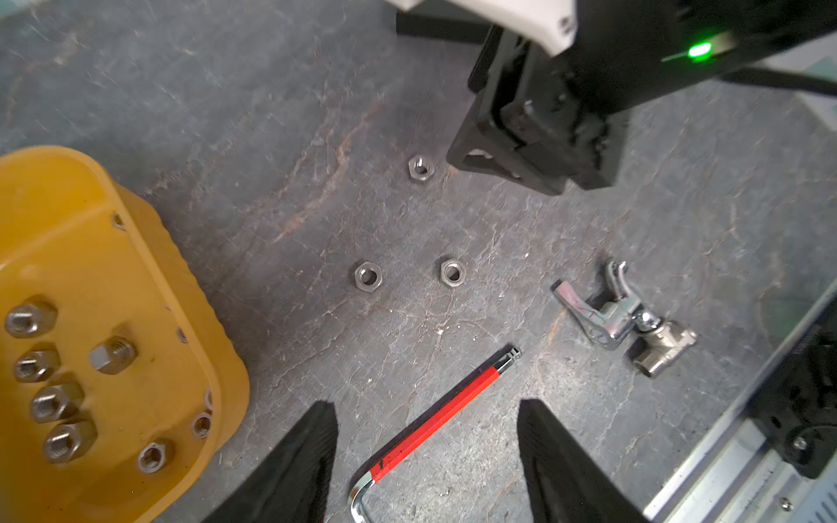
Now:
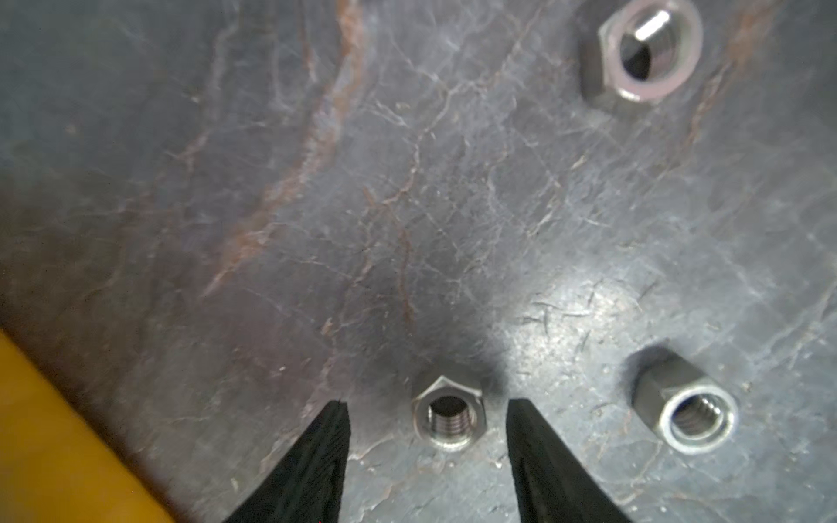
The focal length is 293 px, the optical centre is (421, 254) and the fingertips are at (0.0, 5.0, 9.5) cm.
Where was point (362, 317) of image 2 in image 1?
[337, 249]
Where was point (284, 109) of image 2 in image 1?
[316, 180]
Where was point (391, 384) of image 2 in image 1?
[346, 276]
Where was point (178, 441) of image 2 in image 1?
[244, 310]
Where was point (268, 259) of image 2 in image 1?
[303, 228]
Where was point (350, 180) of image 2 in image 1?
[336, 201]
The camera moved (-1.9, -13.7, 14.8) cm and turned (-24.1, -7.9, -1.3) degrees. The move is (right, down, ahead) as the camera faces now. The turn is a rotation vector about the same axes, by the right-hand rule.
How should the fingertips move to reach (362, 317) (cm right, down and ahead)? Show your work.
Same point in image 1: (337, 249)
Lens distortion: small
Corrected for the turn = (337, 249) rotated by (24.1, 7.9, 1.3) degrees = (375, 117)
Shift in y = 117 - 317 = -200 px
Pixels from centre = 117 - 254 = -137 px
Depth = (focal length * move down - pixels from centre * move ahead) / shift = (293 * (-13.7) - (-137) * 14.8) / (-200) = (-4014.1 - (-2027.6)) / (-200) = -1986.5 / (-200) = 9.9 cm
Right of the camera = (x - centre x) * depth / focal length = (362 - 421) * 9.9 / 293 = -2.0 cm
Down from the camera = (y - centre y) * depth / focal length = (317 - 254) * 9.9 / 293 = 2.1 cm
Offset = (right, down, depth) - fingertips = (-2.0, 2.1, 9.9) - (0.0, 5.0, 9.5) = (-2.0, -2.9, 0.4) cm
Between the fingers? no
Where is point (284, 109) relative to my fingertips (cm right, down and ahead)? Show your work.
Same point in image 1: (316, 180)
Lens distortion: small, but non-square pixels can throw off triangulation
Estimated depth: about 9.0 cm
Right of the camera: about -4.2 cm
Down from the camera: about -4.2 cm
Offset = (right, down, depth) - fingertips = (-4.2, -4.2, 9.0) - (0.0, 5.0, 9.5) = (-4.2, -9.2, -0.5) cm
Between the fingers? no
